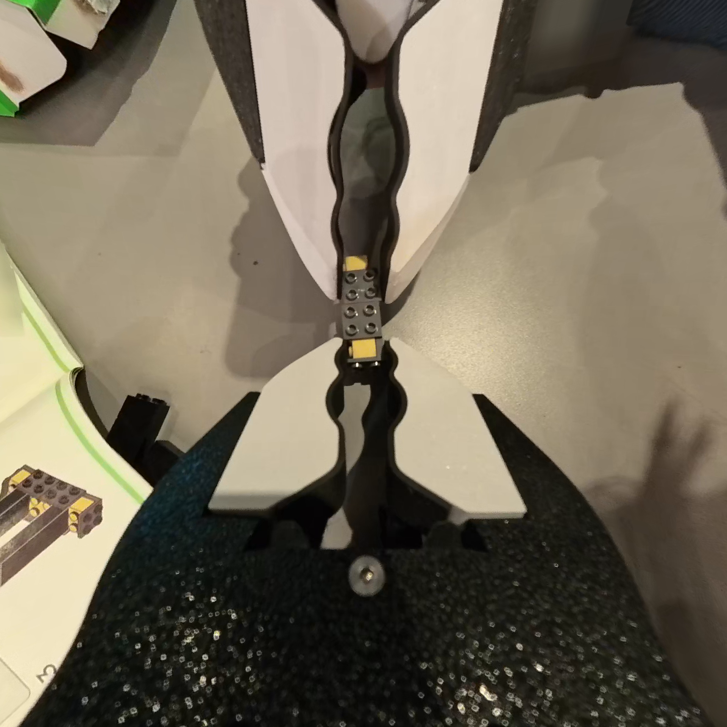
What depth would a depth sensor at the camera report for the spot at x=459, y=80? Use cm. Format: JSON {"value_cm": 9}
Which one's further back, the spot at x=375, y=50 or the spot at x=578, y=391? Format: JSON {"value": "spot at x=578, y=391"}
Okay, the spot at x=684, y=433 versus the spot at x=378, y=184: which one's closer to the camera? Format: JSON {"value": "spot at x=684, y=433"}
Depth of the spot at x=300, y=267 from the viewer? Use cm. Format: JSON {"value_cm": 16}
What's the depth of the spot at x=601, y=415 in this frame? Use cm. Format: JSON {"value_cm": 14}
